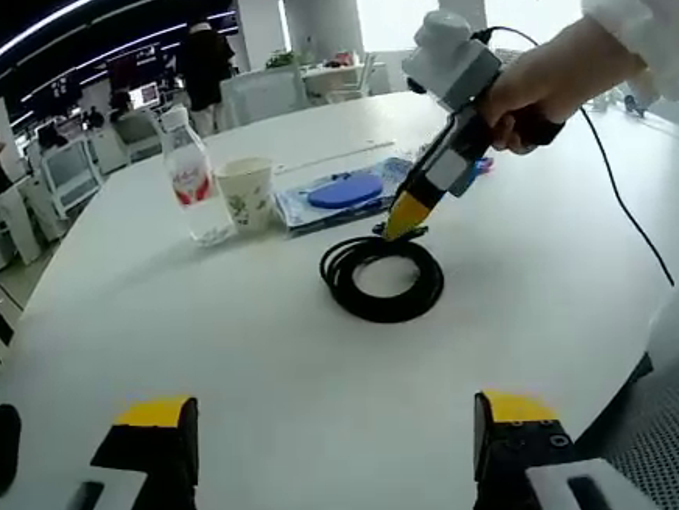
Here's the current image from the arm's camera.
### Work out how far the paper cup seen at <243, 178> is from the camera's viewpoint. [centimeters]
about 36.2 centimetres

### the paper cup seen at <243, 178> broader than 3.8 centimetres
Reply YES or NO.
YES

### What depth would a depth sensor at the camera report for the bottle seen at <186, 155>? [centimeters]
about 33.9 centimetres

